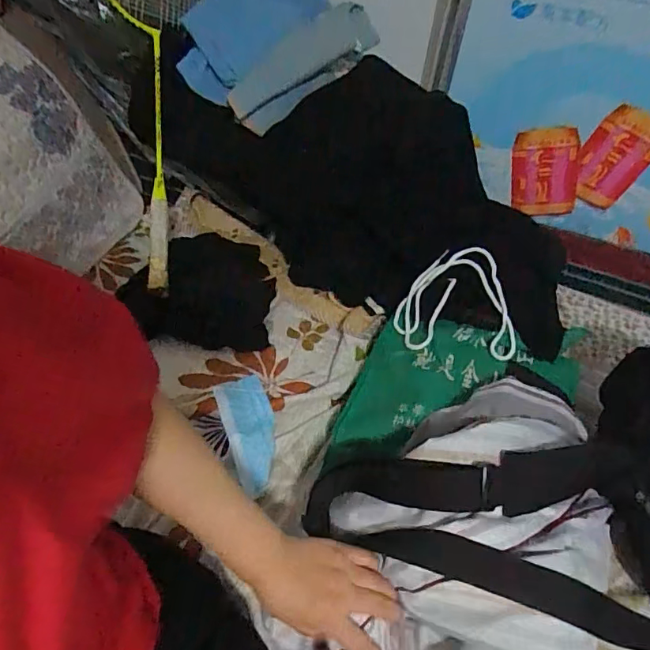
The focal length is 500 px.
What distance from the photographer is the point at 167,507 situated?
0.407 metres

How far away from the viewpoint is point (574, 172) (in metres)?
1.115

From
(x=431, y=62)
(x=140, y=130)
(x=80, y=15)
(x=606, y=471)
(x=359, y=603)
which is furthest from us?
(x=431, y=62)

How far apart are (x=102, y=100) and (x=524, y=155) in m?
0.887

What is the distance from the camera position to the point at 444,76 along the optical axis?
1.181 m

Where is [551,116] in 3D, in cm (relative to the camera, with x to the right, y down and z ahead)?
(51.2, -47.0, 112.3)

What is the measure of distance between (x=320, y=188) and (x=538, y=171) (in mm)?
552

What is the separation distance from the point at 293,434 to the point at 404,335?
215mm

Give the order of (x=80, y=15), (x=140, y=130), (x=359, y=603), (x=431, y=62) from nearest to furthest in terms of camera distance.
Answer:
(x=359, y=603) < (x=80, y=15) < (x=140, y=130) < (x=431, y=62)

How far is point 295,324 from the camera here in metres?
0.827

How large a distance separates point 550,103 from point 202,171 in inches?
30.42

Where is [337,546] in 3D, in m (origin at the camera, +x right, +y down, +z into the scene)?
(0.012, 0.214, 0.477)

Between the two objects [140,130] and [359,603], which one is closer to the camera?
[359,603]

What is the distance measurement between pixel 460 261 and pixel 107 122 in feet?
2.294

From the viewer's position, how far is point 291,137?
0.878 meters

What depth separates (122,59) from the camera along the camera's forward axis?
2.698 ft

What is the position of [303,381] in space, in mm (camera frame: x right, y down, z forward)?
(-31, 84, 741)

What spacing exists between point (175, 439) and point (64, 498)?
0.635 feet

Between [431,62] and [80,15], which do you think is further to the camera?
[431,62]

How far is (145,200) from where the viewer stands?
3.447ft

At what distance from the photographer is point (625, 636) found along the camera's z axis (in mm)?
458

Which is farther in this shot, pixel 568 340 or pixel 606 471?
pixel 568 340

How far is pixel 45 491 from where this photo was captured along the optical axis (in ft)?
0.663
